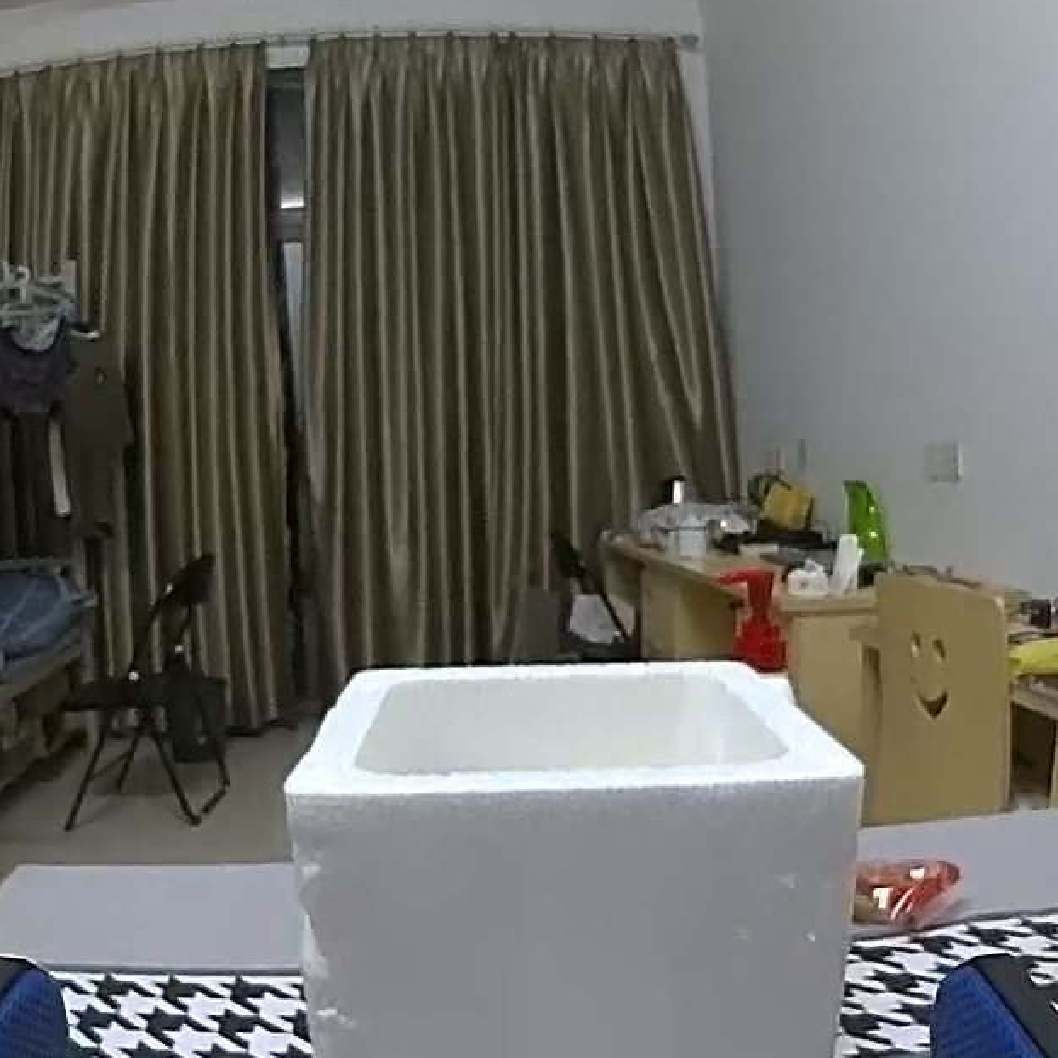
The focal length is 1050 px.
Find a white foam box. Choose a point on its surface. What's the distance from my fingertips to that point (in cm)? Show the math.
Where the fingertips would meet: pixel (495, 930), depth ≈ 13.1 cm
White foam box: pixel (568, 888), depth ≈ 30.1 cm
Forward = object depth - fingertip depth = 30.1 - 13.1 = 17.0 cm
Right of the fingertips ≈ 2.1 cm
Down from the fingertips ≈ 3.3 cm
Distance = √(forward² + right² + down²) = √(17.0² + 2.1² + 3.3²) = 17.4 cm
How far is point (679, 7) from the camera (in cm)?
375.3
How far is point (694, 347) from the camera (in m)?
3.931
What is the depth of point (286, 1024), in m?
0.466
